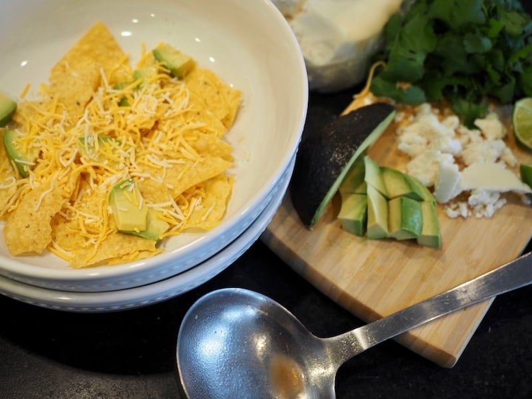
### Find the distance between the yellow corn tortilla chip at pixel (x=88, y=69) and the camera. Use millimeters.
roughly 530 mm

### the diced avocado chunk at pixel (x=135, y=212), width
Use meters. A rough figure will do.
roughly 0.02 m

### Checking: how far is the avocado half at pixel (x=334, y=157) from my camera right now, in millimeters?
roughly 517 mm

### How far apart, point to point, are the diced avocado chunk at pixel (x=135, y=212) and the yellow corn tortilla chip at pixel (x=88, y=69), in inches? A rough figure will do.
roughly 5 in

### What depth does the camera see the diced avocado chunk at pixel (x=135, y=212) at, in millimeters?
roughly 466 mm

